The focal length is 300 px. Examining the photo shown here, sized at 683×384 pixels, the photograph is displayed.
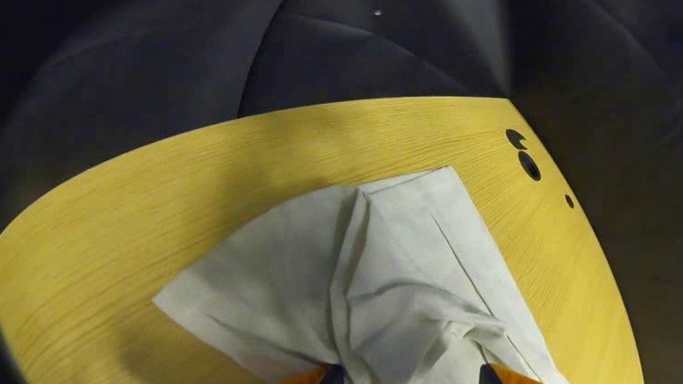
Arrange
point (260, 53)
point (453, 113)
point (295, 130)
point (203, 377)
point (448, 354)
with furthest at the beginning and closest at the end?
point (260, 53) > point (453, 113) > point (295, 130) > point (448, 354) > point (203, 377)

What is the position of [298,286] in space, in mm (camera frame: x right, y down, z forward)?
(-24, 54, 143)

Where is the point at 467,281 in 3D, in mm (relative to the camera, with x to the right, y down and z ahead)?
(91, 74, 187)

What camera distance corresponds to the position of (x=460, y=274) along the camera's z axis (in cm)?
18.8

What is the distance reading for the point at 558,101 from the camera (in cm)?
35.8

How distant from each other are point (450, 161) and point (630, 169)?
320 millimetres

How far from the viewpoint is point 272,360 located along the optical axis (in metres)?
0.117

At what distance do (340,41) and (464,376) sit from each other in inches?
21.99

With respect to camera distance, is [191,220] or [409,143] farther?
[409,143]

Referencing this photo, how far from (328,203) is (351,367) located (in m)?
0.108

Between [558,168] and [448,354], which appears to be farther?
[558,168]

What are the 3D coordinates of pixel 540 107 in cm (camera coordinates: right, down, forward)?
(32.7, -18.9, 40.0)

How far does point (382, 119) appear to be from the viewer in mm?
255

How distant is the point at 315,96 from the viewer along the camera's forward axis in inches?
21.38

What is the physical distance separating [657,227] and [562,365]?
0.315 metres

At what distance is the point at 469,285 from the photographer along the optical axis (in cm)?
18.5

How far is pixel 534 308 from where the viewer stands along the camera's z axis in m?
0.204

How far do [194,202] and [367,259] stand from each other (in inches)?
4.25

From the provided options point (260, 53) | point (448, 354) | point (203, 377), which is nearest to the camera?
point (203, 377)

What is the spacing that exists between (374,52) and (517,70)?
25.6 centimetres

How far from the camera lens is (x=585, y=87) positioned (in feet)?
0.977

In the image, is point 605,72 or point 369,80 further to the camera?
point 369,80

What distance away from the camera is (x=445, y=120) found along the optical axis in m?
0.306
